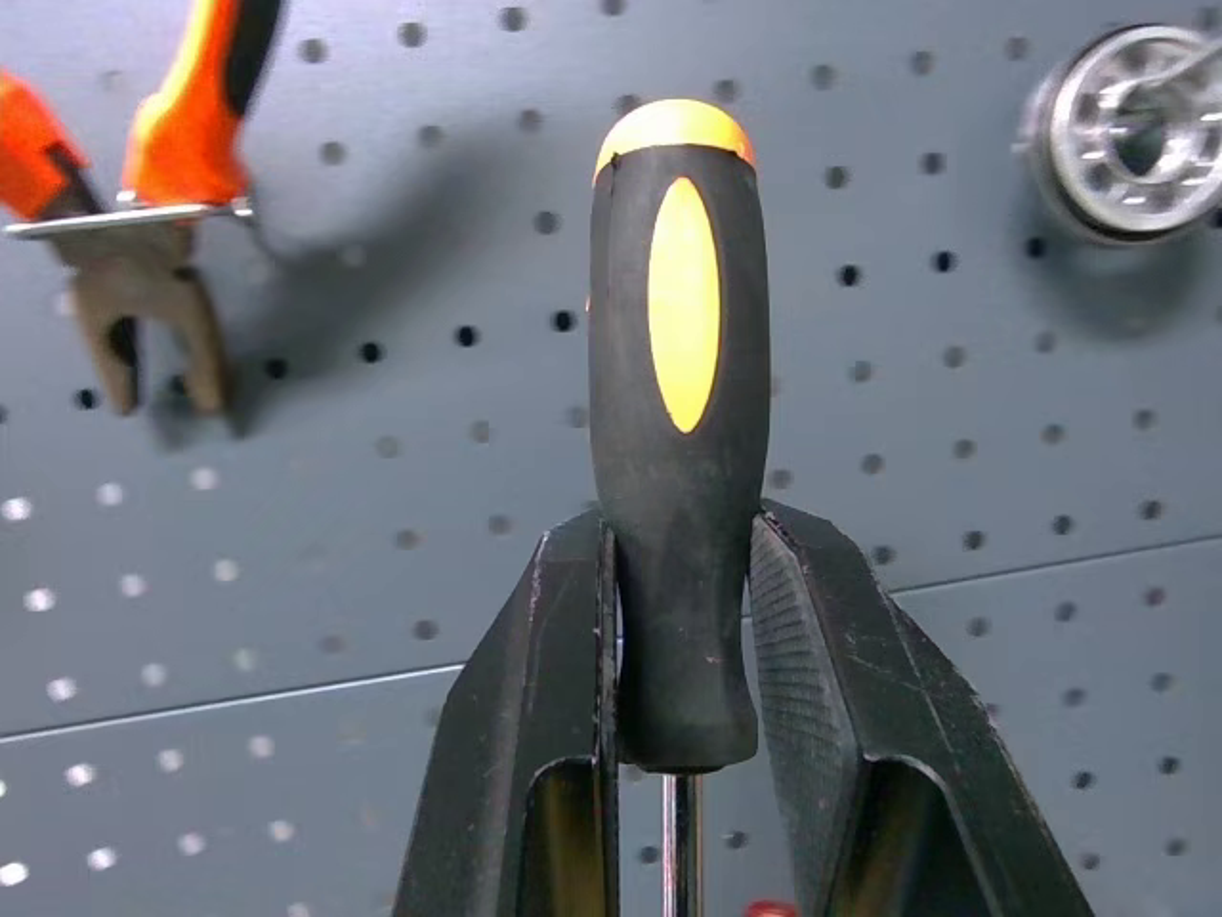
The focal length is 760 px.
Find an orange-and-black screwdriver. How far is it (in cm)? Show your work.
Position in the image: (676, 384)
Edge pixels: (602, 507), (758, 507)
Size in the image = 758 - 602 = 156 px
Actual size: about 1.9 cm
Distance from the camera = focal length * actual size / size in the image = 760 * 1.9 / 156 = 9.3 cm
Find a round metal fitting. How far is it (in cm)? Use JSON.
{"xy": [1125, 127], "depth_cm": 20.1}
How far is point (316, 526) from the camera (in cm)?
21.4
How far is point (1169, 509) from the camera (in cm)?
22.7
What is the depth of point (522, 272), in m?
0.207
